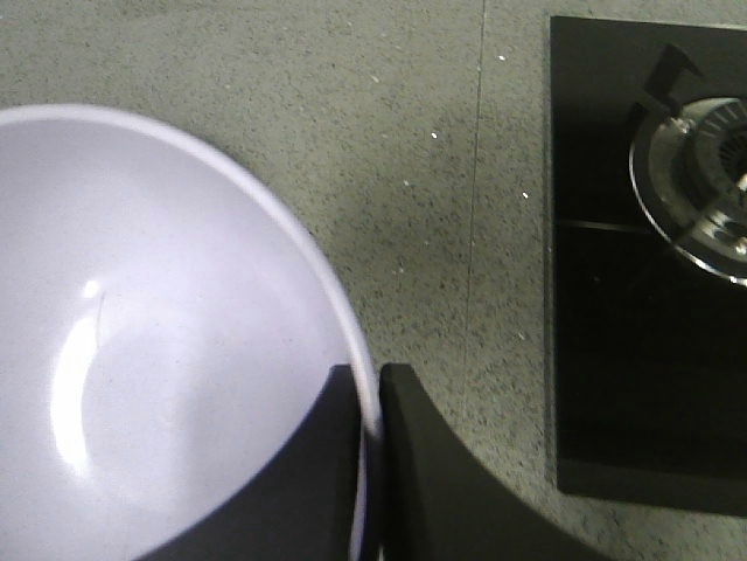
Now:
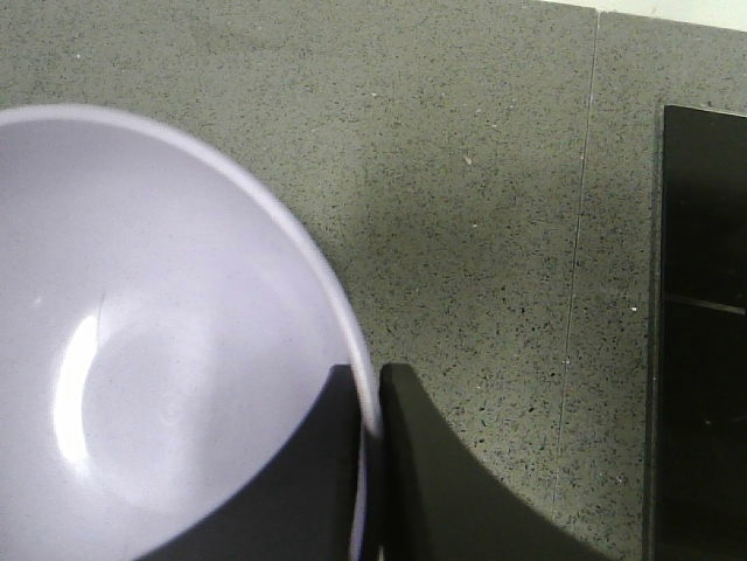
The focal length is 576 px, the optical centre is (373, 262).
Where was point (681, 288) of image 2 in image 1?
[569, 170]
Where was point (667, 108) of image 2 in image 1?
[552, 18]
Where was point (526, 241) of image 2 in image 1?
[432, 144]
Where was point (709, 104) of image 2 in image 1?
[590, 12]
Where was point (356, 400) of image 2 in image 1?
on the gripper
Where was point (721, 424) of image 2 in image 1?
[608, 278]
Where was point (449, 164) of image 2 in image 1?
[359, 83]
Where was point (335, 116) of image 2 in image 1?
[249, 50]
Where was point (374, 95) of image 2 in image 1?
[284, 29]
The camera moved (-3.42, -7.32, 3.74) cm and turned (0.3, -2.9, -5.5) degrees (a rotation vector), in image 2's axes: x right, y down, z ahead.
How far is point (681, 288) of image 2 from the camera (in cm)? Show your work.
Same point in image 1: (569, 170)
Lens distortion: small
With the camera's turn undone = (569, 170) rotated by (-0.3, 2.9, 5.5) degrees = (610, 192)
Disparity in y = 192 − 288 = -96 px
Pixels from centre = 192 − 262 = -70 px
Depth = (focal length × move down − pixels from centre × move ahead) / disparity = (576 × (-7.32) − (-70) × 3.74) / (-96) = (-4216.32 − (-261.8)) / (-96) = -3954.52 / (-96) = 41.2 cm
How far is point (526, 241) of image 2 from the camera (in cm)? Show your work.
Same point in image 1: (432, 144)
Lens distortion: small
With the camera's turn undone = (432, 144) rotated by (-0.3, 2.9, 5.5) degrees = (473, 154)
Disparity in y = 154 − 241 = -87 px
Pixels from centre = 154 − 262 = -108 px
Depth = (focal length × move down − pixels from centre × move ahead) / disparity = (576 × (-7.32) − (-108) × 3.74) / (-87) = (-4216.32 − (-403.92)) / (-87) = -3812.4 / (-87) = 43.8 cm
